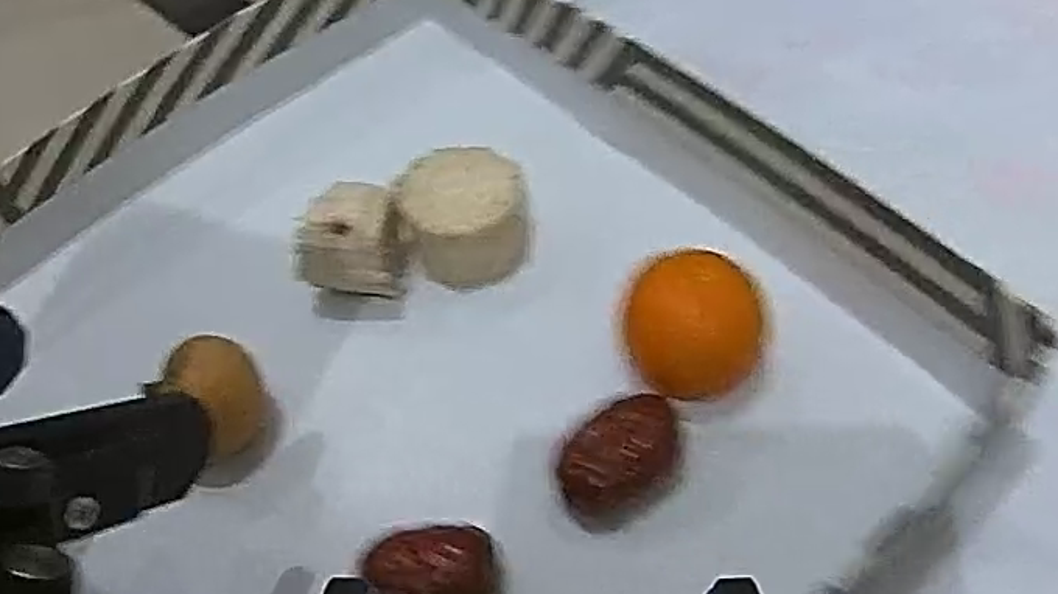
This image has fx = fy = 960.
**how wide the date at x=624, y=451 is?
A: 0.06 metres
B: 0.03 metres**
B

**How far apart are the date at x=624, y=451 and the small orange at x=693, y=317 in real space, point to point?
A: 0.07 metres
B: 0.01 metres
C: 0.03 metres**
C

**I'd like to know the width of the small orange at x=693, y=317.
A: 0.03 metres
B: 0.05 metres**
A

